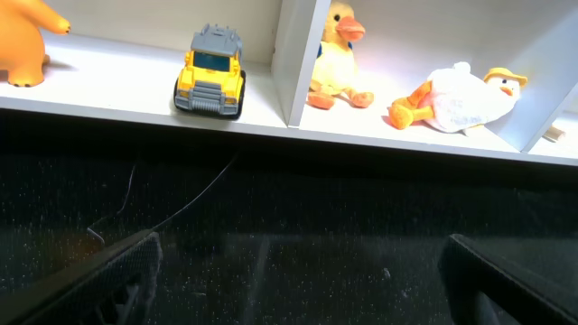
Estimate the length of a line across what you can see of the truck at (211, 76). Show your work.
Actual size ~ 8.5 cm
Opposite edges: (205, 114), (221, 27)
Size in the image = sqrt((221 - 205)**2 + (114 - 27)**2) = 88 px
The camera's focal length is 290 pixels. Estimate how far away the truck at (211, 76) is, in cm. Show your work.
Depth = focal length * actual size / size in the image = 290 * 8.5 / 88 = 28.0 cm
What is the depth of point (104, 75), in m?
0.32
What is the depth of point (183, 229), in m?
0.28
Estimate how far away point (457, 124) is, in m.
0.36
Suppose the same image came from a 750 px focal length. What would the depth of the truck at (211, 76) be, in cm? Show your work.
Depth = focal length * actual size / size in the image = 750 * 8.5 / 88 = 72.4 cm
